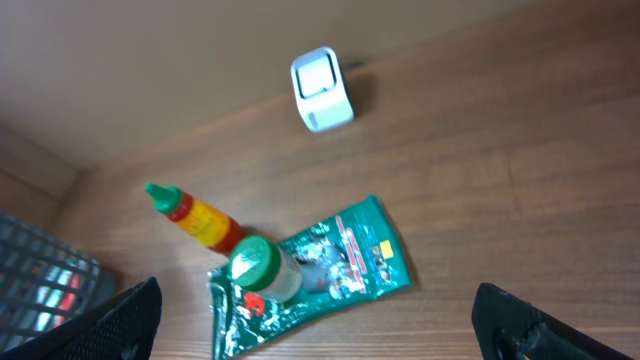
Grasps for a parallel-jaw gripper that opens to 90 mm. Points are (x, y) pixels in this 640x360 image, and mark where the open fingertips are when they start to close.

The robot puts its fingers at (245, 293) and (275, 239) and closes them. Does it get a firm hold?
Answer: Yes

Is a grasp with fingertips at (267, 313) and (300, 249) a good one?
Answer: No

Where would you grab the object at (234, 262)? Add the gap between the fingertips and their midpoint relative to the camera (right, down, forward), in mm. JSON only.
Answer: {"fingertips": [[246, 299], [278, 237]], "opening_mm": 85, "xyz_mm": [-69, 114, 419]}

